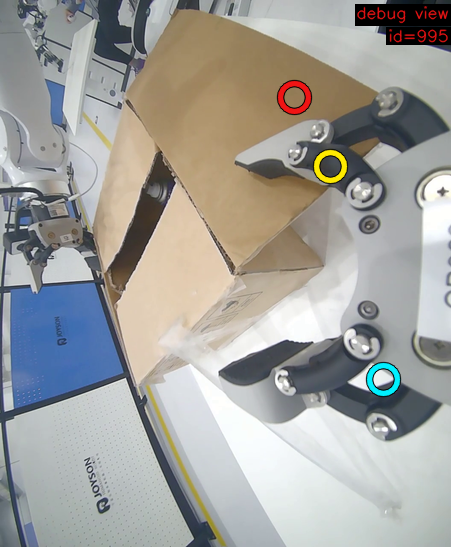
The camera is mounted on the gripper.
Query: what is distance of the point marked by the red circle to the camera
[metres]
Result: 0.12
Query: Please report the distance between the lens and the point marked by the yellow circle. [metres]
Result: 0.07
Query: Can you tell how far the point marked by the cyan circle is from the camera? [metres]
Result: 0.21
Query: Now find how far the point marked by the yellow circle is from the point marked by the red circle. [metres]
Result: 0.08
